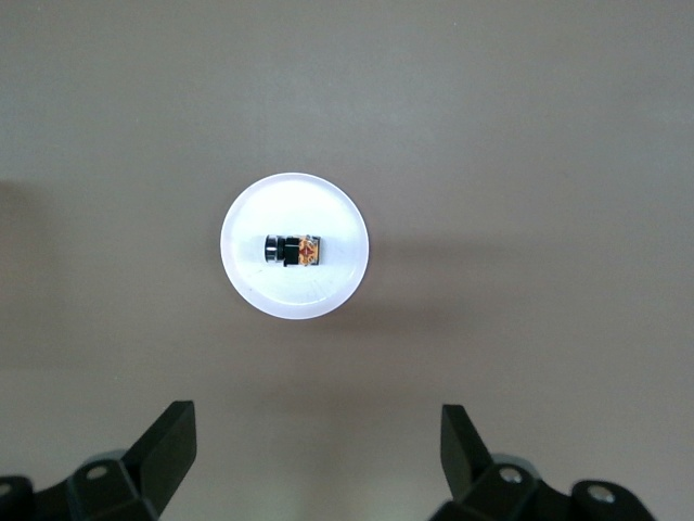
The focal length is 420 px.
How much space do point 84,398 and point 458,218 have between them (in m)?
0.576

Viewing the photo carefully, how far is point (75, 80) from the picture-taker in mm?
504

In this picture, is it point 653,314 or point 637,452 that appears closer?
point 653,314

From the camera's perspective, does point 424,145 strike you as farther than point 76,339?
No

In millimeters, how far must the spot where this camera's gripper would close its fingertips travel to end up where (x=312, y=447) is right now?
484

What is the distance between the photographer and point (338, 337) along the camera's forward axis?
22.28 inches

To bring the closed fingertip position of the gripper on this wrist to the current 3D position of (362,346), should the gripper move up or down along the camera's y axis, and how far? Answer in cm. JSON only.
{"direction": "down", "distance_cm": 5.4}

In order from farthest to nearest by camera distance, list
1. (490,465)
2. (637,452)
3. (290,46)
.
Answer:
(637,452), (290,46), (490,465)

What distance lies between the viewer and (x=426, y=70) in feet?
1.623

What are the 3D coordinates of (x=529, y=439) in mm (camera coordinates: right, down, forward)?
(255, 250, 590)

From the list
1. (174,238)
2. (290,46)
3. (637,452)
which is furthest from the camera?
(637,452)

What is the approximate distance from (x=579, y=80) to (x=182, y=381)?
2.101 ft

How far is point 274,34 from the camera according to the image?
0.489 meters

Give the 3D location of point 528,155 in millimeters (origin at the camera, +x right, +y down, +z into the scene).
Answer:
(220, -131, 513)

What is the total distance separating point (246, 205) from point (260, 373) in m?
0.231

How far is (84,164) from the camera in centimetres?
52.5

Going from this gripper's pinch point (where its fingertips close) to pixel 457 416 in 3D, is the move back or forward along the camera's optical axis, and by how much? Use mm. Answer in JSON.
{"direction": "back", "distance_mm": 29}

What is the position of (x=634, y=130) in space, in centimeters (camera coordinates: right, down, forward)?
(34.6, -15.9, 50.4)

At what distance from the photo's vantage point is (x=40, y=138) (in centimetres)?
51.9

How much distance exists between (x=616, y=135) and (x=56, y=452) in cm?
87.6

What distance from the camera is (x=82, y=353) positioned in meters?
0.578

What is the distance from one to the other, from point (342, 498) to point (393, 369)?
21.9 centimetres

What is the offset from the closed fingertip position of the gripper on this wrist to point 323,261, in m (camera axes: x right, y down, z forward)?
(-0.022, -0.061, 0.375)

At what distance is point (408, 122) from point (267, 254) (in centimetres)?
23.4

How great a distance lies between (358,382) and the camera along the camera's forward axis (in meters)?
0.578

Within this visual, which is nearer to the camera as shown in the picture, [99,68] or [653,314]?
[99,68]

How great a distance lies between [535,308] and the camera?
55.2 centimetres
